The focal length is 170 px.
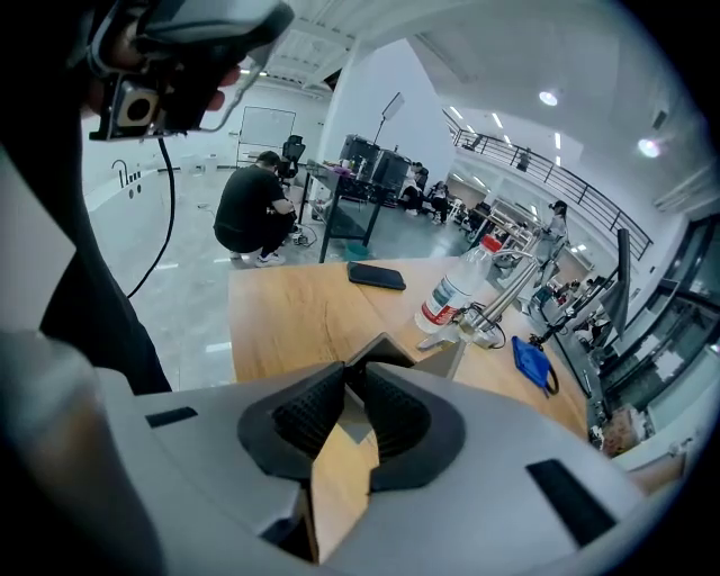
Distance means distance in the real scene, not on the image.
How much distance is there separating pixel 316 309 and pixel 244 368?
15.8 centimetres

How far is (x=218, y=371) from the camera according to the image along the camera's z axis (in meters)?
0.724

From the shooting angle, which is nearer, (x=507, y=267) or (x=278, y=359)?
(x=278, y=359)

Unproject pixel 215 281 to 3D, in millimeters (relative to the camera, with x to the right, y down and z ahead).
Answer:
(-1160, -32, 1128)

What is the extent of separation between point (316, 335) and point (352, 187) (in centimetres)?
131.0

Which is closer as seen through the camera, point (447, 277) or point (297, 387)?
point (297, 387)

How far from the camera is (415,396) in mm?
67

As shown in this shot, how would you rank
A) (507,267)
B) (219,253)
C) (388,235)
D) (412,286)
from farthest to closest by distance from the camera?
1. (507,267)
2. (388,235)
3. (219,253)
4. (412,286)

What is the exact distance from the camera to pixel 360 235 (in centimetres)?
161.6

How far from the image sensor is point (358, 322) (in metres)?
0.323

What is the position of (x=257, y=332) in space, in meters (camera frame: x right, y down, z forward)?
(-0.166, 0.076, 0.246)

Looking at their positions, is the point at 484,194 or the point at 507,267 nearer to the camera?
the point at 507,267

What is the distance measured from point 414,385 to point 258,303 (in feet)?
0.986

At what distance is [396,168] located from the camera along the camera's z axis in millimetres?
2757

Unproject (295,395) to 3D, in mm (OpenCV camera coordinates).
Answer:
(-29, 50, 67)

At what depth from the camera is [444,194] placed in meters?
3.751

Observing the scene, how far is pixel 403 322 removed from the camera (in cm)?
35.5

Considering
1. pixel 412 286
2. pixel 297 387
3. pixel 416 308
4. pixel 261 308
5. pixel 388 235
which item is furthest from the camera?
pixel 388 235

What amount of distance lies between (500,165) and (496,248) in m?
5.671

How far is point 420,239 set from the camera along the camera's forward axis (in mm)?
2625

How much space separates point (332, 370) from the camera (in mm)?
98

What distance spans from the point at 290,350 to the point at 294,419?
0.663ft

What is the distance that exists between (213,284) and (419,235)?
2.838 m
